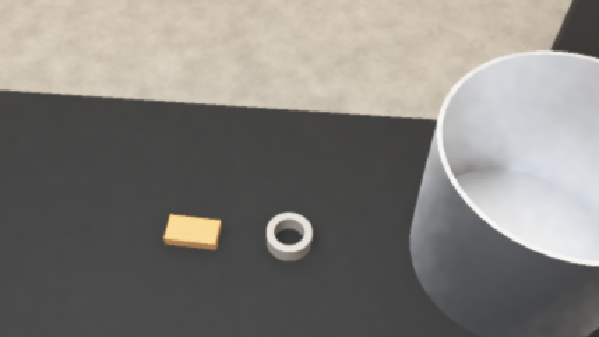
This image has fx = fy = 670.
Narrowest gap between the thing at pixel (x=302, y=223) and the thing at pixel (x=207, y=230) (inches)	2.0 in
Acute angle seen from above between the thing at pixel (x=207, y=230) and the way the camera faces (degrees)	85 deg
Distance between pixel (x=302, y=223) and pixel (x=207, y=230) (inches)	3.9 in
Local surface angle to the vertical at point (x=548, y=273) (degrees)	1 deg
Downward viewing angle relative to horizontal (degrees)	53 deg
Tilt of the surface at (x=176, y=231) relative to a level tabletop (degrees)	1 deg
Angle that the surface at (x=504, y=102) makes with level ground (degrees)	88 deg
